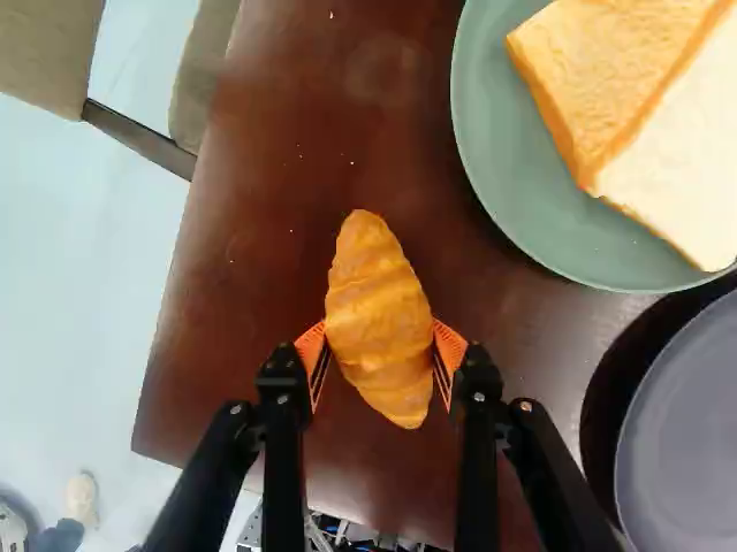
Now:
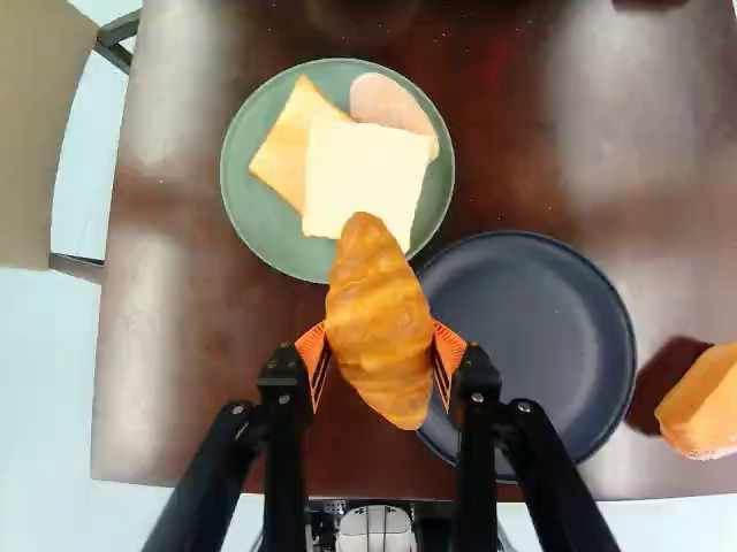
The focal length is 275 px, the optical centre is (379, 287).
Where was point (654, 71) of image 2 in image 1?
out of view
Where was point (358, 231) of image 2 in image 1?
moved
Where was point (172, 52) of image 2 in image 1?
out of view
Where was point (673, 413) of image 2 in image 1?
out of view
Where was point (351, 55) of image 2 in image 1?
out of view
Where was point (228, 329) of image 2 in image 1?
hidden
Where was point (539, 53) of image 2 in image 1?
out of view
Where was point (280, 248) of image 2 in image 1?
[511, 200]
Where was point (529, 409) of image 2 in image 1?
on the gripper
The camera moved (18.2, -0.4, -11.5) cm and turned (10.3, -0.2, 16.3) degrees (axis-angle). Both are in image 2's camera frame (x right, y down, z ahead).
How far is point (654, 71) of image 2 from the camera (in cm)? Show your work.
Match in image 1: out of view, so can't triangulate
Depth by eye ≈ 32.1 cm
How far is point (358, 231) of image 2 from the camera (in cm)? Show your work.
Match in image 1: it moved, so can't triangulate
Depth by eye ≈ 16.0 cm
